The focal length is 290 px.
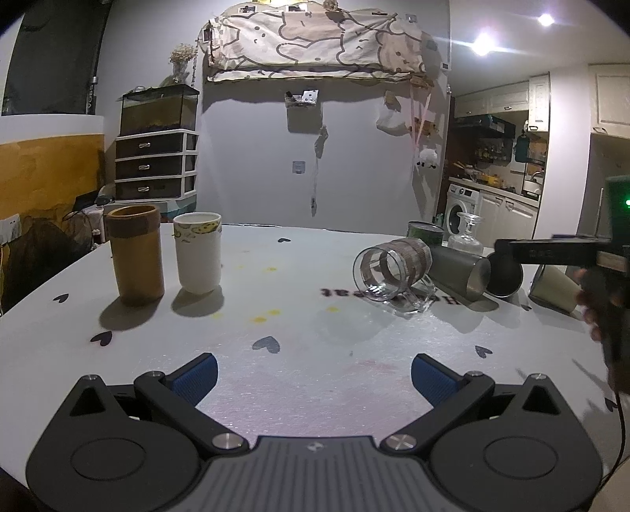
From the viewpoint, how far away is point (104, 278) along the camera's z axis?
38.5 centimetres

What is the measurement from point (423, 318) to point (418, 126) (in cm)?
108.7

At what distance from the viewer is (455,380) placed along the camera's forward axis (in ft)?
0.31

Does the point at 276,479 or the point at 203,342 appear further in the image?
the point at 203,342

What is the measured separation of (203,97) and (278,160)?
462mm

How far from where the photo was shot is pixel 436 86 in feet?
3.30

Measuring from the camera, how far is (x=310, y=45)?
0.92m

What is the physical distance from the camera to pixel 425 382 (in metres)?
0.12

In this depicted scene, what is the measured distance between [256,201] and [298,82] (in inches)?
22.17

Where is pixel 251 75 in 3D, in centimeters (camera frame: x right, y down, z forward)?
(-26.0, -87.6, 96.2)

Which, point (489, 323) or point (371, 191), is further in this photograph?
point (371, 191)

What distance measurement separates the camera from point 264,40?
2.946 feet

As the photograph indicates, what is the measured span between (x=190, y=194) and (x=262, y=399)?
1.13 meters

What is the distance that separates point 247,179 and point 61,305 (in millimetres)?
1034

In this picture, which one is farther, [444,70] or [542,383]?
[444,70]

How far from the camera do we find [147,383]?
0.266 feet

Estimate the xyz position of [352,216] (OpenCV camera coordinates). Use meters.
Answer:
(0.171, -0.319, 1.284)

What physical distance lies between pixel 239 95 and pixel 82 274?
3.370 feet

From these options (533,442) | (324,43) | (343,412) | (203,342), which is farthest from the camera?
(324,43)

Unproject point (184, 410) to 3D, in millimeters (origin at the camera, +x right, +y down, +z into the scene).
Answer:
(-37, 35, 72)

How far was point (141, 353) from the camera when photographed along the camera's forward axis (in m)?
0.25

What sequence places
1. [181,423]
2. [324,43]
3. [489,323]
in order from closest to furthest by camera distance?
[181,423], [489,323], [324,43]

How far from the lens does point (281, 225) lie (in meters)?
1.29
